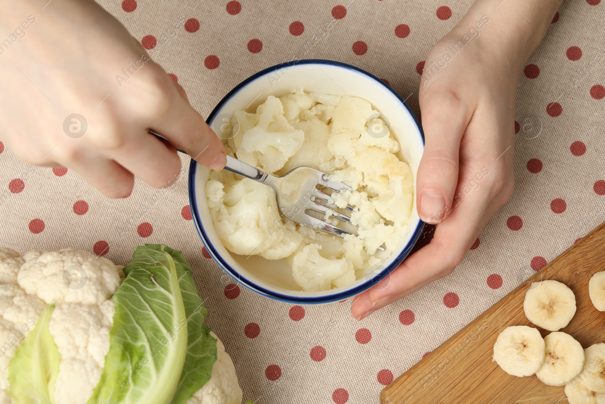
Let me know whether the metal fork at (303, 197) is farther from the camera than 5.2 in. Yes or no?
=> yes
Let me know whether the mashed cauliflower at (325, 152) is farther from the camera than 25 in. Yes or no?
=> no
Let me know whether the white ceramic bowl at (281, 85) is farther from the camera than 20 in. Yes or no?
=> no
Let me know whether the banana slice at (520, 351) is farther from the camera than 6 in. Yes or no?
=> yes
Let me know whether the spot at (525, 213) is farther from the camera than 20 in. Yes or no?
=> no
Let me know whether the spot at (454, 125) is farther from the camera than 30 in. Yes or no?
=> no
